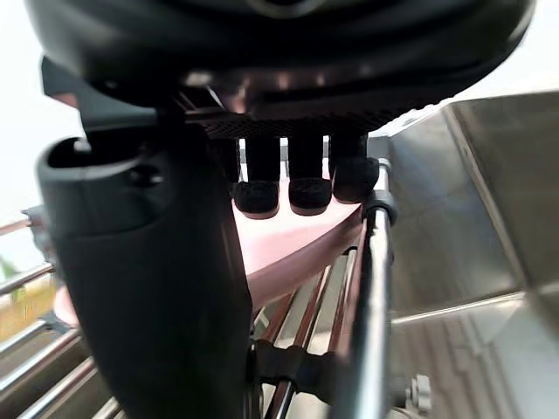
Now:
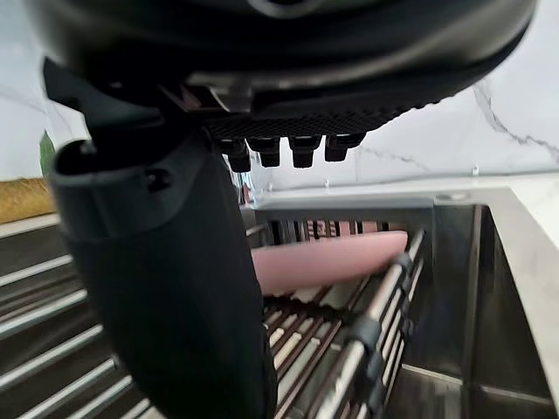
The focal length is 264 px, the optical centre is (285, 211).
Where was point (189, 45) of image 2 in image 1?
on the gripper
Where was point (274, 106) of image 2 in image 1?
on the gripper
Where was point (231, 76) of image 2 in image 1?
on the gripper
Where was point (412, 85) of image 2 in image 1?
on the gripper
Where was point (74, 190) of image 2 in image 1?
on the gripper
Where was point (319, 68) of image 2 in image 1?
on the gripper
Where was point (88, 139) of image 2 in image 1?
on the gripper
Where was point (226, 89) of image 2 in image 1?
on the gripper
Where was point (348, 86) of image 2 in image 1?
on the gripper
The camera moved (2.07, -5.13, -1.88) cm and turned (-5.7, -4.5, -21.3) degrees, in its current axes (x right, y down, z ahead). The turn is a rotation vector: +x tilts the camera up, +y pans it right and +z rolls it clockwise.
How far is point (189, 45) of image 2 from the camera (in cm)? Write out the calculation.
Match in image 1: it moves with the camera, so can't triangulate
Depth by eye ≈ 4.5 cm
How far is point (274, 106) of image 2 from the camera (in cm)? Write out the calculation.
Match in image 1: it moves with the camera, so can't triangulate
Depth by eye ≈ 6.0 cm
